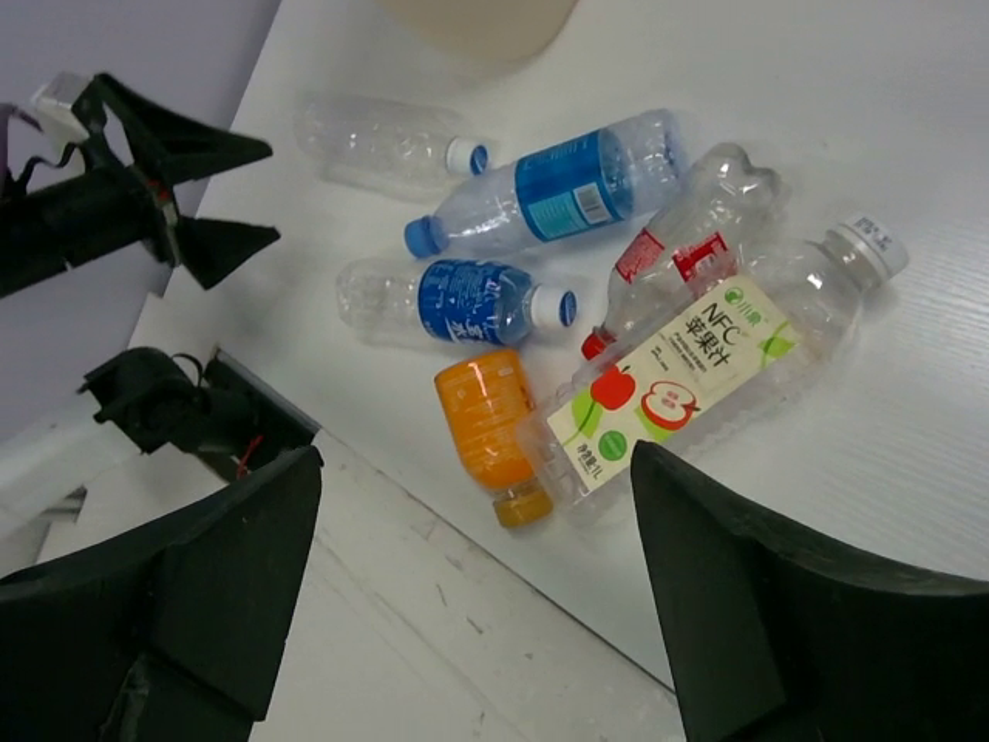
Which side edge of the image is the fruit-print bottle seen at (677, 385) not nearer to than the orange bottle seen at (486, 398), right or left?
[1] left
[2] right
[1] left
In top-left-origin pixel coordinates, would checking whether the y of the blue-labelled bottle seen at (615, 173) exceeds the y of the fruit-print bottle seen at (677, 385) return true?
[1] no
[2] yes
[1] no
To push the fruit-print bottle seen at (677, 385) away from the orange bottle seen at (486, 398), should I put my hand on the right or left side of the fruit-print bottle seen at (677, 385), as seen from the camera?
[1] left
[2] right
[1] left
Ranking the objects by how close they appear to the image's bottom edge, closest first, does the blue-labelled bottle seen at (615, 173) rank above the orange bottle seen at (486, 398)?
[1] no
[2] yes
[1] no
